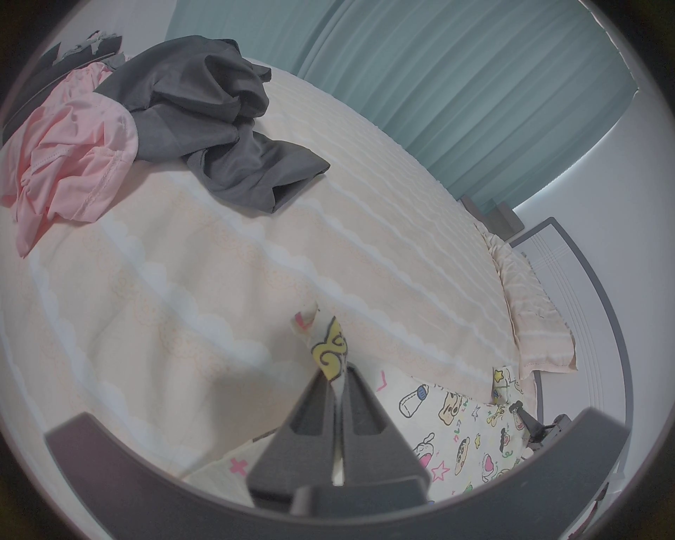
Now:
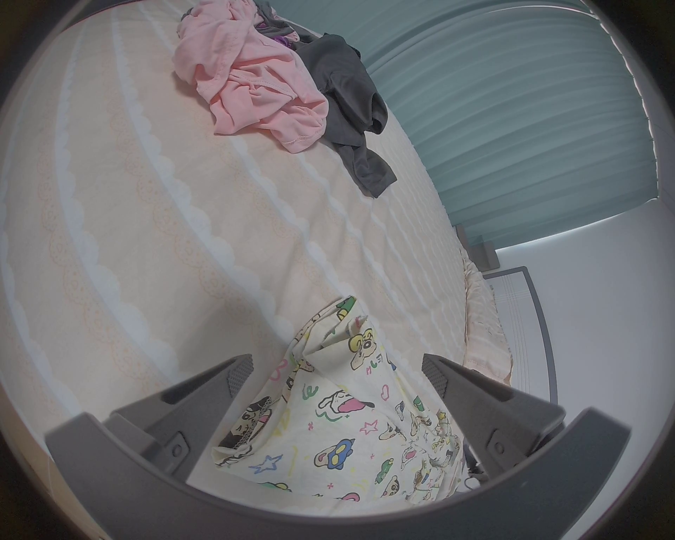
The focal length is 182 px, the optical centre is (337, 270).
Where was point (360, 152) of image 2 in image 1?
[238, 150]
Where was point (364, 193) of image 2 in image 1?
[246, 215]
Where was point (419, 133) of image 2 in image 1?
[381, 113]
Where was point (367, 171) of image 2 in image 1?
[249, 172]
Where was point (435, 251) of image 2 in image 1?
[442, 247]
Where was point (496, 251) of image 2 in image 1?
[514, 211]
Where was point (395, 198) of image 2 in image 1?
[341, 193]
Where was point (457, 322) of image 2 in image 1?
[501, 327]
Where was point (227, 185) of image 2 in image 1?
out of view
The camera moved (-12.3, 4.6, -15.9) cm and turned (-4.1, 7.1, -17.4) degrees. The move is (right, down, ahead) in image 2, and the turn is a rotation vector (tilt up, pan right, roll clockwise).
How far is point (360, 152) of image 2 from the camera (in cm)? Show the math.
Match in image 1: (238, 150)
Lens distortion: too large to triangulate
Depth by eye ≈ 29.3 cm
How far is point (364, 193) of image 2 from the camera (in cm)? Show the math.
Match in image 1: (246, 215)
Lens distortion: too large to triangulate
Depth by eye ≈ 28.6 cm
